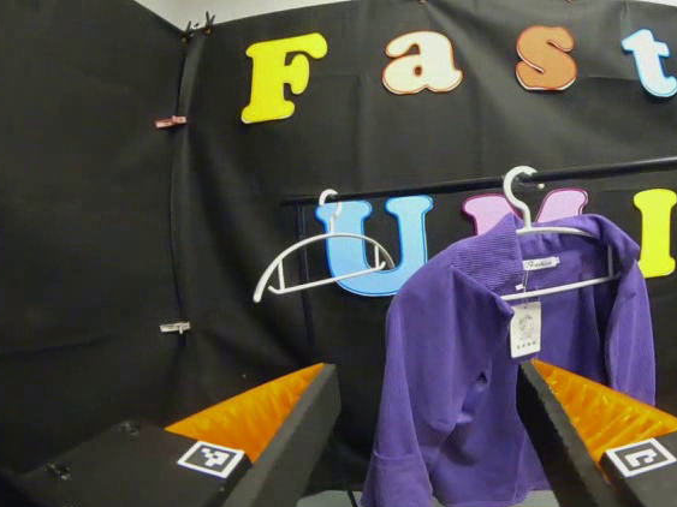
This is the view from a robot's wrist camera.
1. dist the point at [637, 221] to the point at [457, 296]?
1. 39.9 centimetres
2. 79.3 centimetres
2. 79.3 centimetres
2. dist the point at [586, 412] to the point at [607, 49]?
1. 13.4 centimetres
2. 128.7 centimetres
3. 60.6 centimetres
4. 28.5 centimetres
2. 128.7 centimetres
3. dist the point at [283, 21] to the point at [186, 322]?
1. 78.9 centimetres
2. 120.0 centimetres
2. 120.0 centimetres
